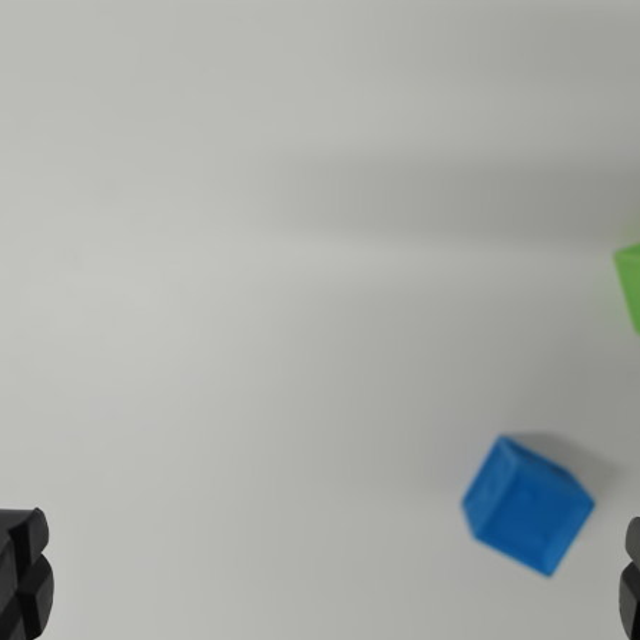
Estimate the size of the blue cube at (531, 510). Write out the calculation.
Actual span: about 6.9 cm
Endpoints: (476, 478), (575, 535)
Span in the image = sqrt((575 - 476)^2 + (535 - 478)^2) = 114 px
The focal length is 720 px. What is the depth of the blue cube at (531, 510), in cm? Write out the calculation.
Depth = focal length * actual span / span in the image = 720 * 6.9 / 114 = 43.6 cm
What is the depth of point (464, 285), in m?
0.458
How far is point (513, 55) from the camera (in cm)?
43.5
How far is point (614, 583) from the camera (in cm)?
48.8
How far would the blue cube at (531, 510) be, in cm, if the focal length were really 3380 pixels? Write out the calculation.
Depth = focal length * actual span / span in the image = 3380 * 6.9 / 114 = 204.6 cm
